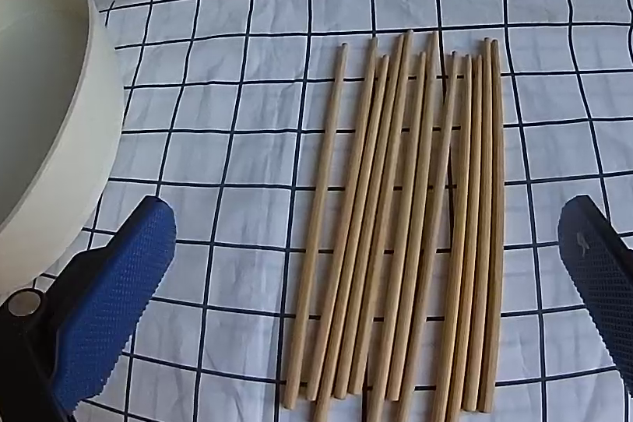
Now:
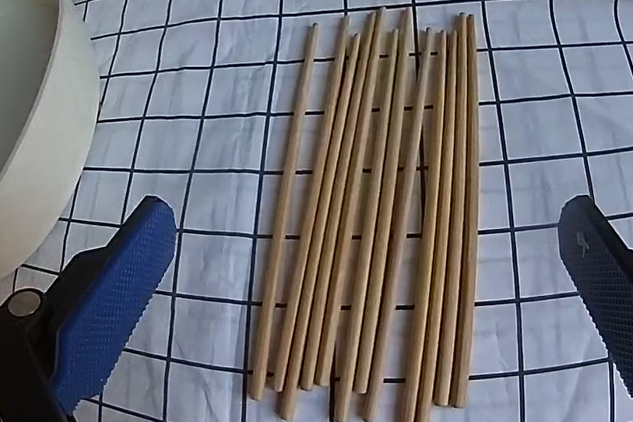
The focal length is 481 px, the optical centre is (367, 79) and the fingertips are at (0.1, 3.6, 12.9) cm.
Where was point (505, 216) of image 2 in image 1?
[528, 233]
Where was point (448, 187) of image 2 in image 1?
[475, 204]
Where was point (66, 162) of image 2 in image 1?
[90, 172]
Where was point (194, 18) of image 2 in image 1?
[221, 32]
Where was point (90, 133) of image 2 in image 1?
[115, 144]
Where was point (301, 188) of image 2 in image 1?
[334, 204]
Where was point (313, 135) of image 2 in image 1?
[344, 153]
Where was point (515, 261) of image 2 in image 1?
[537, 275]
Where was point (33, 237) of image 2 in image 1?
[55, 247]
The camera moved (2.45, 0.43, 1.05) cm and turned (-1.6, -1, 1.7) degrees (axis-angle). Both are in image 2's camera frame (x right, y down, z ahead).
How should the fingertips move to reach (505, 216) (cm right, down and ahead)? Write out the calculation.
In image 1: (528, 233)
Lens distortion: too large to triangulate
Depth by eye ≈ 24.3 cm
Right of the camera ≈ 7.4 cm
Down from the camera ≈ 7.3 cm
From the fingertips = (right, down, depth) - fingertips = (7.4, 7.3, 24.3) - (0.1, 3.6, 12.9) = (7.3, 3.7, 11.4) cm
Between the fingers? no
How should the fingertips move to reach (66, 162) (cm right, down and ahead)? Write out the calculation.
In image 1: (90, 172)
Lens distortion: too large to triangulate
Depth by eye ≈ 26.2 cm
Right of the camera ≈ -19.3 cm
Down from the camera ≈ 5.3 cm
From the fingertips = (right, down, depth) - fingertips = (-19.3, 5.3, 26.2) - (0.1, 3.6, 12.9) = (-19.4, 1.7, 13.3) cm
Between the fingers? no
